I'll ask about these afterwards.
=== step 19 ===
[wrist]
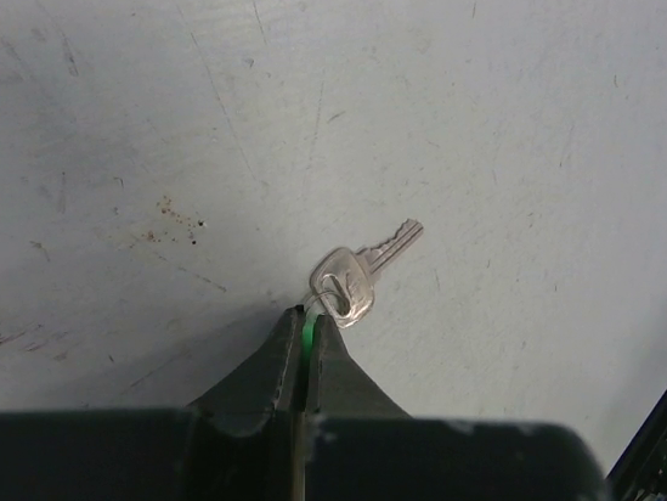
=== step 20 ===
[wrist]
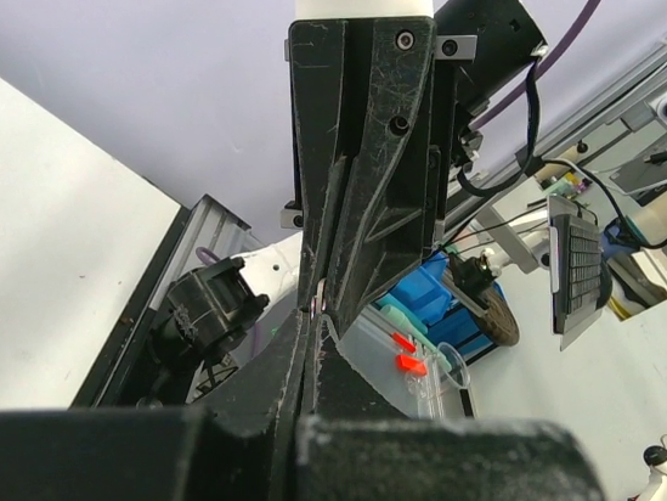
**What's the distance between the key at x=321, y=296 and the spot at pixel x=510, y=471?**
The key at x=321, y=296 and the spot at pixel x=510, y=471 sit about 13.0 centimetres from each other.

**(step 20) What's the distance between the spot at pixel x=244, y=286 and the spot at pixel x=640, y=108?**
A straight line from the spot at pixel x=244, y=286 to the spot at pixel x=640, y=108 would be 54.8 centimetres long.

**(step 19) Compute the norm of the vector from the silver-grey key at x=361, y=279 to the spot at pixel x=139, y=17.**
Between the silver-grey key at x=361, y=279 and the spot at pixel x=139, y=17, the distance is 10.3 centimetres.

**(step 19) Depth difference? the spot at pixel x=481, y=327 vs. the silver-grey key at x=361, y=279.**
The depth gap between the silver-grey key at x=361, y=279 and the farther spot at pixel x=481, y=327 is 5.6 centimetres.

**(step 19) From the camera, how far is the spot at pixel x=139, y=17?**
Looking through the camera, the spot at pixel x=139, y=17 is about 11.0 centimetres away.

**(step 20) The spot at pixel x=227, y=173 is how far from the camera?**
Relative to the camera, the spot at pixel x=227, y=173 sits at a depth of 74.1 centimetres.

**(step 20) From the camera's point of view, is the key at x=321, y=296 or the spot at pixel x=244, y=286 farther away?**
Of the two, the spot at pixel x=244, y=286 and the key at x=321, y=296, the farther is the spot at pixel x=244, y=286.

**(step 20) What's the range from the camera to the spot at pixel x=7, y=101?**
The spot at pixel x=7, y=101 sits 59.7 centimetres from the camera.

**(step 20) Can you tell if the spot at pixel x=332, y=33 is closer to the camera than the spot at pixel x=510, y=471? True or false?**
False

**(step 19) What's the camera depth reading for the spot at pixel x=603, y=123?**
The depth of the spot at pixel x=603, y=123 is 26.3 centimetres.

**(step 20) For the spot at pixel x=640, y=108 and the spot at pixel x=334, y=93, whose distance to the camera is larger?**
Of the pair the spot at pixel x=640, y=108 and the spot at pixel x=334, y=93, the one farther out is the spot at pixel x=640, y=108.

